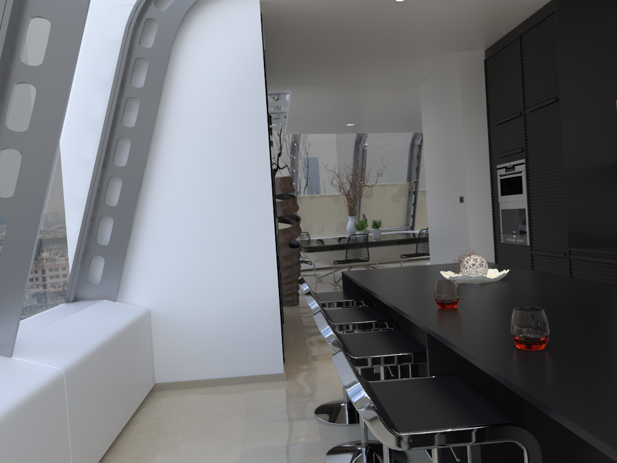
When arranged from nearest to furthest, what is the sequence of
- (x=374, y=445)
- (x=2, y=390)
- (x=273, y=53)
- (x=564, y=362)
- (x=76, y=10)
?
(x=564, y=362) → (x=2, y=390) → (x=76, y=10) → (x=374, y=445) → (x=273, y=53)

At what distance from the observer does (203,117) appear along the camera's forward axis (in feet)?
13.2

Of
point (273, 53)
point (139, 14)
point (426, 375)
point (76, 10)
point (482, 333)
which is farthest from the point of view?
point (273, 53)

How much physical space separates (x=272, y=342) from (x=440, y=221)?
3392 millimetres

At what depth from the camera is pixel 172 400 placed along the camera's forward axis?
3.81m

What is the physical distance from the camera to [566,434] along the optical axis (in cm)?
156

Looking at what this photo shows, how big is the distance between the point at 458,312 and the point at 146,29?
324cm

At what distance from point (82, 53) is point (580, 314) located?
116 inches

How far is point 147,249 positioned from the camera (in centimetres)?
403

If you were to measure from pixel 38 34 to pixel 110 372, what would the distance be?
5.98 ft

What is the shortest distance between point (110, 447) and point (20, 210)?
59.4 inches

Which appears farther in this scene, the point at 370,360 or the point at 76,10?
the point at 76,10

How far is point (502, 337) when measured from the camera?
1565 millimetres

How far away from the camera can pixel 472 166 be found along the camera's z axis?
18.9 feet

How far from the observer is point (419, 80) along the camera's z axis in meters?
6.88

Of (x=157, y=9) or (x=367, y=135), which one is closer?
(x=157, y=9)

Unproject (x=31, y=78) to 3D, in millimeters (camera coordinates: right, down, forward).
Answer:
(-1215, -673, 2345)

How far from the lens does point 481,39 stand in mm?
5343

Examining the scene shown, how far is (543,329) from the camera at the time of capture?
4.59 feet

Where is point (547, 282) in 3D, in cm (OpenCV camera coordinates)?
(115, 25, 258)

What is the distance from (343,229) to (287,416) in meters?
9.68

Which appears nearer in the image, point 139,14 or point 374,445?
point 374,445

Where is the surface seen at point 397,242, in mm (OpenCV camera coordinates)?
(1543, 192, 9214)
